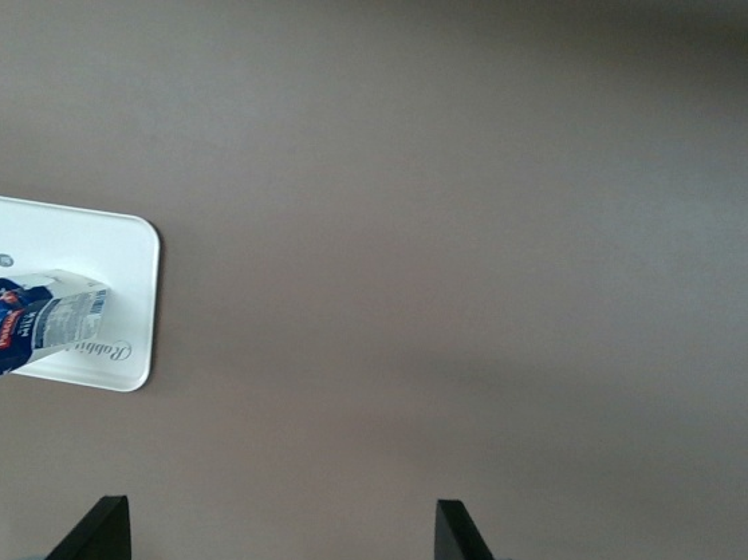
Looking through the wrist camera, the vertical separation between the gripper's forward line and the milk at <18, 322> is 2 cm up.
